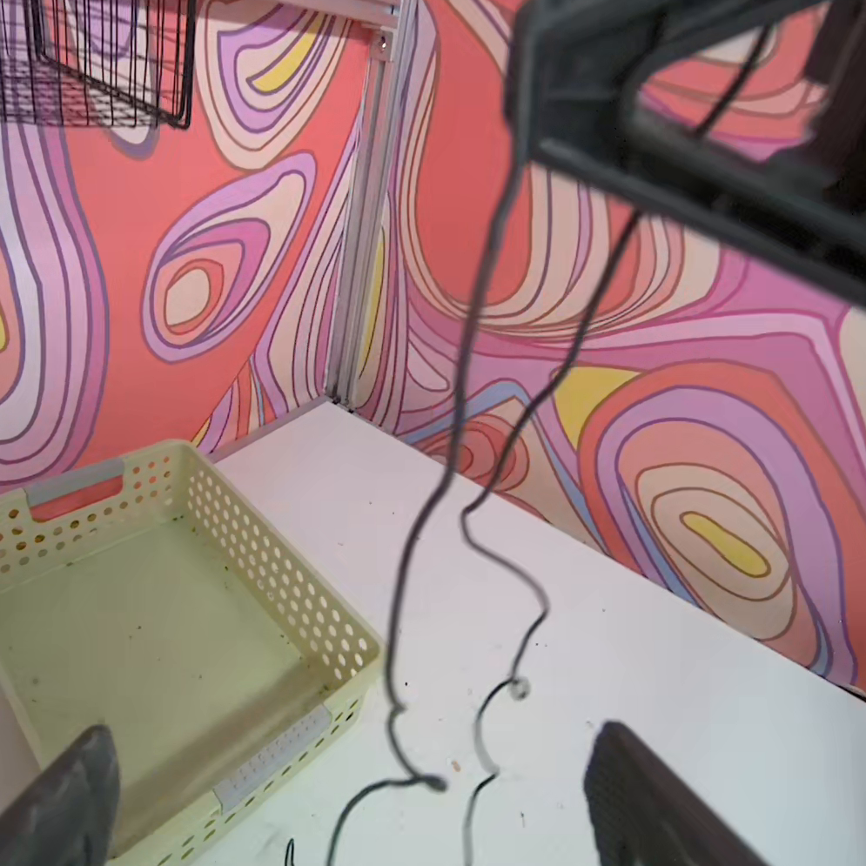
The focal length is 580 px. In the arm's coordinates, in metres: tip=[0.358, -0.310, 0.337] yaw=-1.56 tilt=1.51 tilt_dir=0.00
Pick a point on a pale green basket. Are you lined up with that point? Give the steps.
Pale green basket: at (153, 617)
Going straight down, the gripper lands: below the picture
Offset right in the picture ≈ -0.119 m
Offset up in the picture ≈ 0.299 m
Picture right, in the arm's axes = (cos(yaw), sin(yaw)) = (cos(-1.56), sin(-1.56)) = (0.011, -1.000)
Picture up, in the arm's axes = (-sin(yaw), cos(yaw)) = (1.000, 0.011)
Move = offset right * picture right + offset up * picture up = -0.119 * (0.011, -1.000) + 0.299 * (1.000, 0.011) = (0.298, 0.122) m
New position = tip + move = (0.358, -0.310) + (0.298, 0.122) = (0.656, -0.188) m
Distance to move = sqrt(0.298^2 + 0.122^2) = 0.322 m
Lined up (within 0.02 m)? 0.322 >= 0.02, so no
